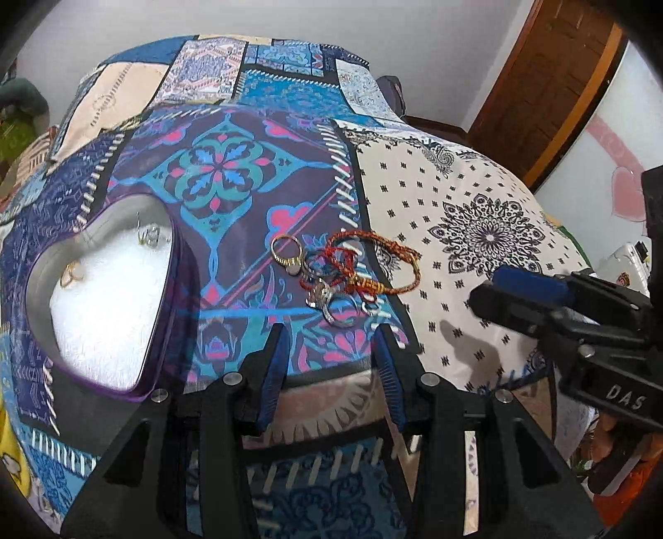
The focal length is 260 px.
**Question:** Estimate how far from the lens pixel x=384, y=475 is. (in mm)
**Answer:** Pixel x=384, y=475 sits about 88 mm away.

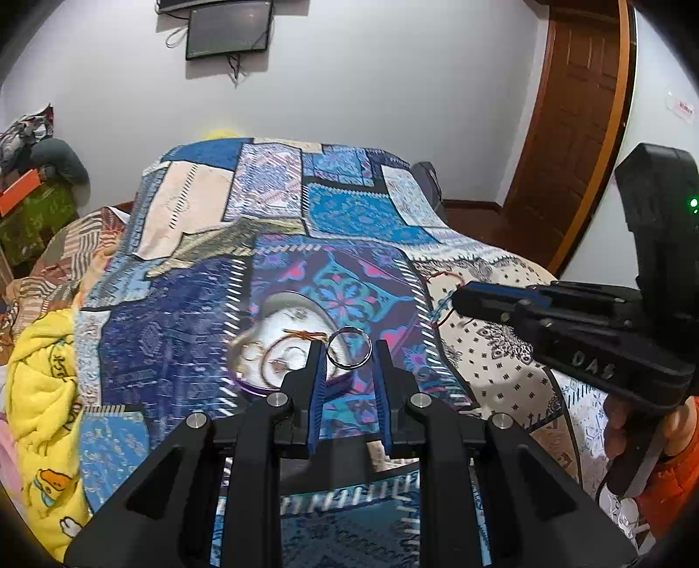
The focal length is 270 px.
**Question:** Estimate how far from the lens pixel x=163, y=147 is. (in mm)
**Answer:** Pixel x=163, y=147 sits about 1020 mm away.

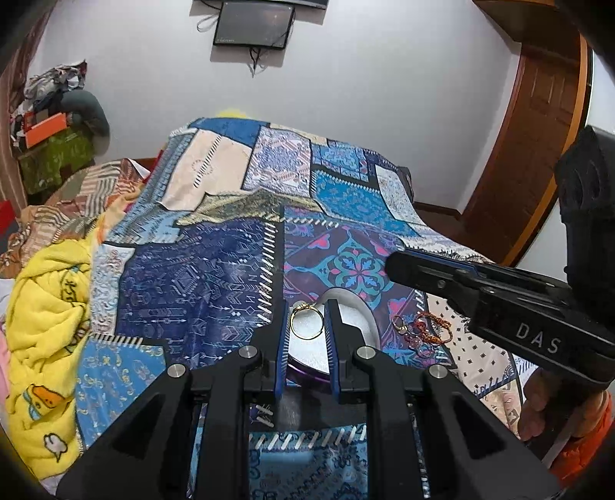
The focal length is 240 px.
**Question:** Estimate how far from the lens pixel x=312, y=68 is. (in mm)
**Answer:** Pixel x=312, y=68 sits about 1078 mm away.

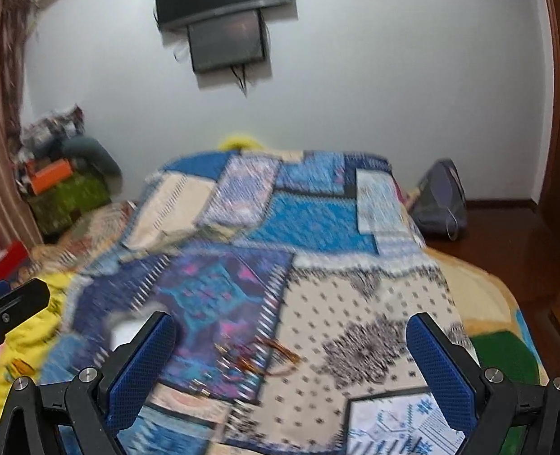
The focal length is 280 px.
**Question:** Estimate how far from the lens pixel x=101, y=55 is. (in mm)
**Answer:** Pixel x=101, y=55 sits about 1262 mm away.

